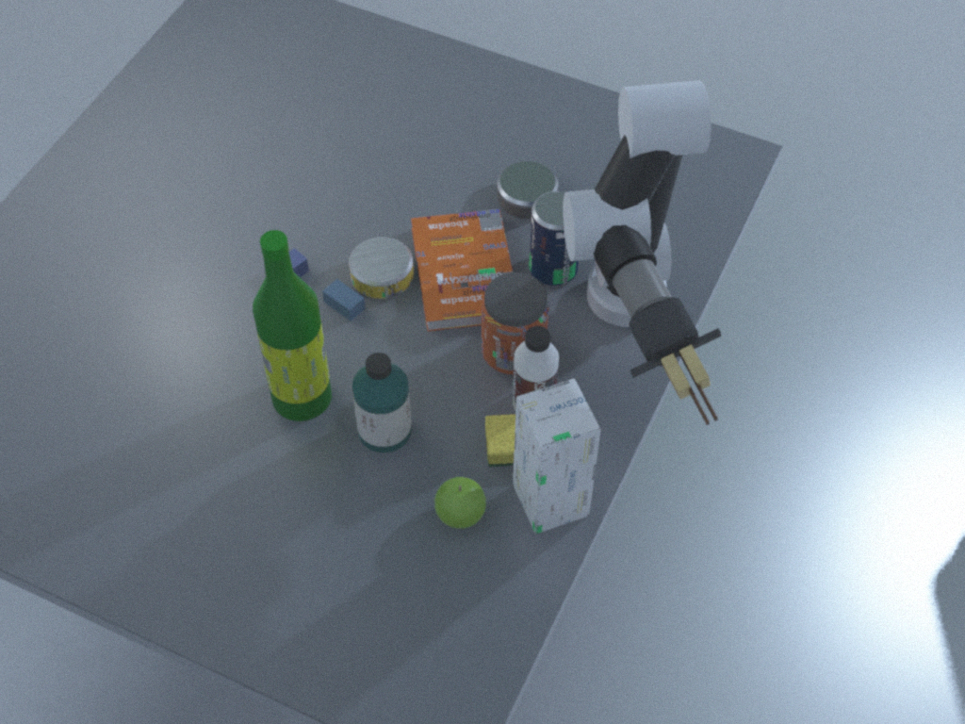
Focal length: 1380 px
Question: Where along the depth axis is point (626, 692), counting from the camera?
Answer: 2.15 metres

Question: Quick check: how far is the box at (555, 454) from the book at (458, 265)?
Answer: 0.43 metres

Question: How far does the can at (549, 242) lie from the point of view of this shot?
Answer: 1.77 metres

